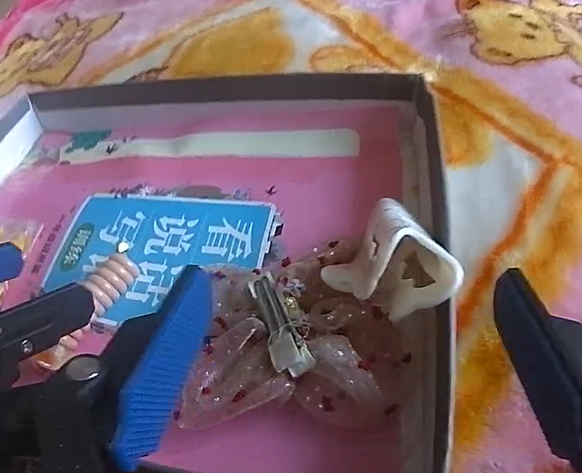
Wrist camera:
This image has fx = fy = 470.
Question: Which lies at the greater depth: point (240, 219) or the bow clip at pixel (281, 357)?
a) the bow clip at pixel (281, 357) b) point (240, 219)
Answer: b) point (240, 219)

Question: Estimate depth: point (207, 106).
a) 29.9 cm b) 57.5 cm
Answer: a) 29.9 cm

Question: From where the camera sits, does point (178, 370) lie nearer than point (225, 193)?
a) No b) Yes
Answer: b) Yes

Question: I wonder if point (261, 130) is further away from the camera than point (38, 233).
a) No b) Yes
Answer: b) Yes

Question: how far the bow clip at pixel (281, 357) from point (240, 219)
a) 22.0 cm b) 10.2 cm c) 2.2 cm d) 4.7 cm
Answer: b) 10.2 cm

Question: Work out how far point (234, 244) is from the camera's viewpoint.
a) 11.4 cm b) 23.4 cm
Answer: b) 23.4 cm

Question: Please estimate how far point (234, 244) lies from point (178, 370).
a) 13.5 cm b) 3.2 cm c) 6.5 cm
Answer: a) 13.5 cm

